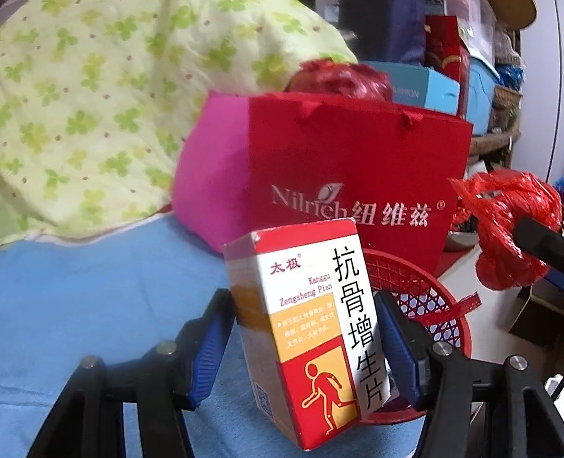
Operator: Which is farther away in this picture, the green clover-print quilt at pixel [90, 72] or the pink bag at pixel [212, 180]? Tell me briefly.
Robot: The green clover-print quilt, I'd say.
Operator: For this image, determine the depth of the point at [490, 299]. I need it in cm. Tell me briefly.
Robot: Estimated at 95.3 centimetres.
Operator: Looking at this photo, what's the depth of the blue cloth at pixel [90, 302] in cm? Tell me briefly.
Robot: Approximately 45.1 centimetres.
Operator: Determine the distance from the medicine box at pixel [315, 329] to the pink bag at pixel [212, 180]. I need it in cm. Tell me briefly.
Robot: Close to 50.7 centimetres.
Operator: Quick check: how far is the blue cloth at pixel [90, 302] from the point at [504, 117] in cm? Tell me briefly.
Robot: ~208.1 centimetres
Operator: How far do you reckon the point at [337, 374] is from the green clover-print quilt at pixel [90, 72] in cm? Tell me briefly.
Robot: 112.8 centimetres
